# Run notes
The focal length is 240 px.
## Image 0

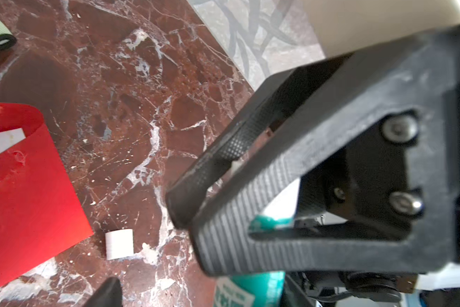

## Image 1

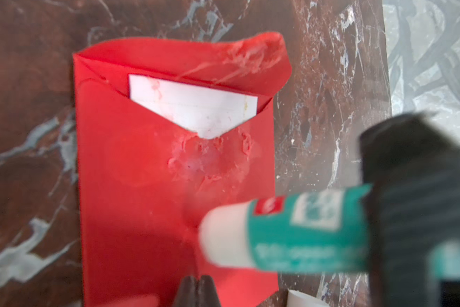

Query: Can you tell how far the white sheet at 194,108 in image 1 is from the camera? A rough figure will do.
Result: Estimated at 10 centimetres.
